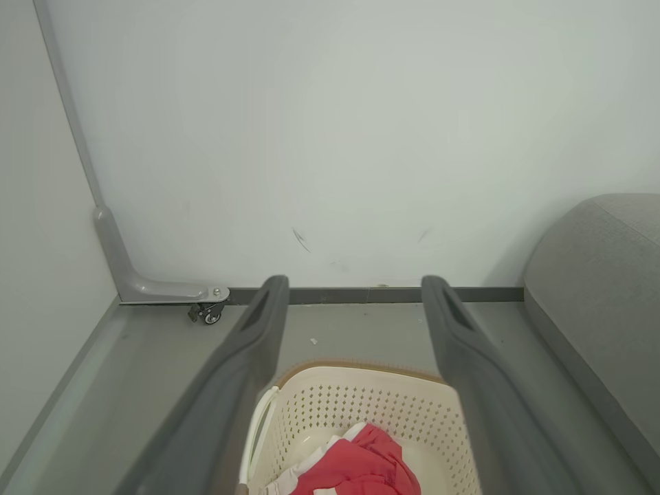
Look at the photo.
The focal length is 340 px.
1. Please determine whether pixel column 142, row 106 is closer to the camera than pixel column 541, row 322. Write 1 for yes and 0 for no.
1
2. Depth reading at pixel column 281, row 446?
Approximately 46.8 centimeters
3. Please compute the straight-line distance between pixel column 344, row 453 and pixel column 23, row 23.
Approximately 67.4 centimeters
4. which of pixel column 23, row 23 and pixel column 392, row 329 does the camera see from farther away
Pixel column 392, row 329
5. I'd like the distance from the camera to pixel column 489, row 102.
Approximately 53.8 centimeters
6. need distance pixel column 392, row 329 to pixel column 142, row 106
Approximately 60.9 centimeters
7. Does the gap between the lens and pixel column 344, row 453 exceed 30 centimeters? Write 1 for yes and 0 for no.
1
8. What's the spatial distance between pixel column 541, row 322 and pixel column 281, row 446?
Approximately 56.0 centimeters
